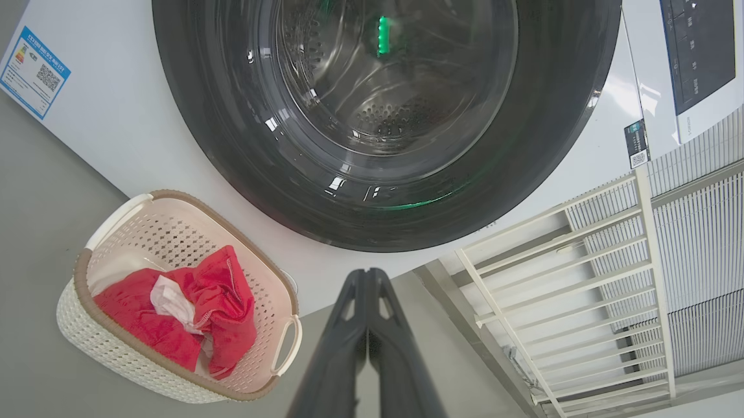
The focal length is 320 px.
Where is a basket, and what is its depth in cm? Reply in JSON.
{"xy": [163, 231], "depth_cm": 47.4}
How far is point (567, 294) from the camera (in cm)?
166.2
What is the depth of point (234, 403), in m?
0.51
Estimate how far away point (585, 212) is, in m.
1.47
